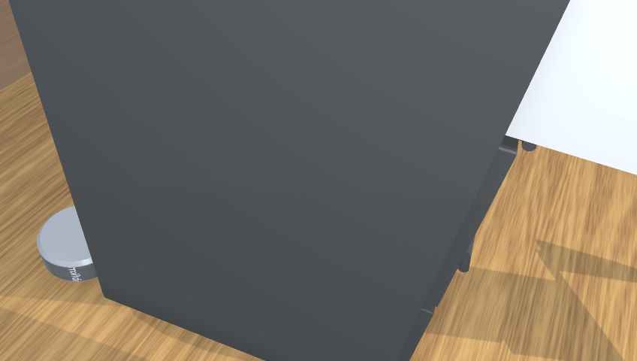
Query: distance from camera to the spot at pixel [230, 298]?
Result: About 47.6 cm.
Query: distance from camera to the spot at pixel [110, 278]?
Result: About 53.0 cm.
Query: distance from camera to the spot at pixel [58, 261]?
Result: About 54.9 cm.
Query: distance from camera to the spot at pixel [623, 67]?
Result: About 24.0 cm.
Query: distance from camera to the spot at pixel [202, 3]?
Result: About 27.9 cm.
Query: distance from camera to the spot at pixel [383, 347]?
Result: About 44.5 cm.
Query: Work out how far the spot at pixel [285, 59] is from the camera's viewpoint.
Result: About 28.5 cm.
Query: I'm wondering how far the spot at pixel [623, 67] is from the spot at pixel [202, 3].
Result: About 20.5 cm.
